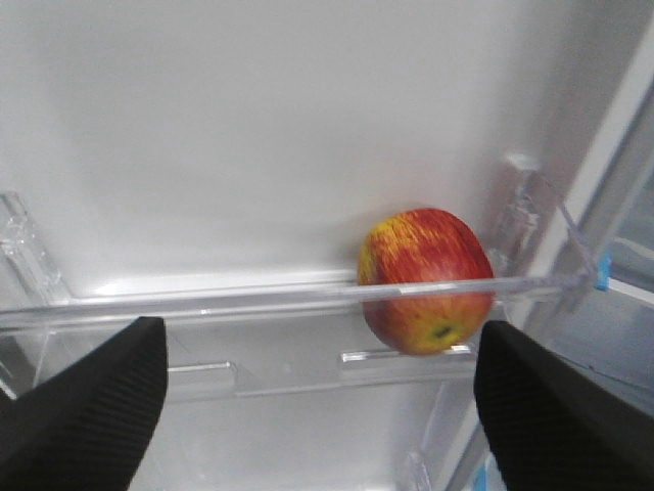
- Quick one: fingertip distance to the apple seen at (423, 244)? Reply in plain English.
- Something like 13.9 cm.
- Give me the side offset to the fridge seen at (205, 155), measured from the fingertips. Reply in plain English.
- 5.9 cm left, roughly.
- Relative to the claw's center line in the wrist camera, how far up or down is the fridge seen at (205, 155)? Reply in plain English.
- I'd say 1.6 cm up.
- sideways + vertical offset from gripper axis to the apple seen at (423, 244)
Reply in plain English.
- You'd move 4.8 cm right and 2.5 cm down.
